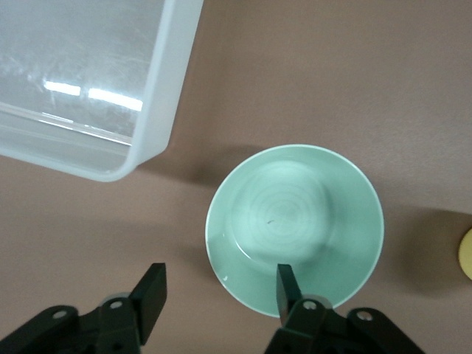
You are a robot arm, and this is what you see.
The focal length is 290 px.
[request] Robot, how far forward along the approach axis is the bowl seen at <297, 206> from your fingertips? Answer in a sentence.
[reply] The fingertips would draw even with the bowl seen at <297, 206> after a forward move of 7.2 centimetres.
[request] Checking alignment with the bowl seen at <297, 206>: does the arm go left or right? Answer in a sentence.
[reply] Relative to my fingers, the bowl seen at <297, 206> is on my right.
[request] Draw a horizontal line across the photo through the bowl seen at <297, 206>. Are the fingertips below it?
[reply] Yes.
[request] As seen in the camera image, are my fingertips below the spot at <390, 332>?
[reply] No.
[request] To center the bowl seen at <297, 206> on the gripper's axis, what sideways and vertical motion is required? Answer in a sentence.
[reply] The gripper should go 5.8 centimetres to the right and 3.5 centimetres up.
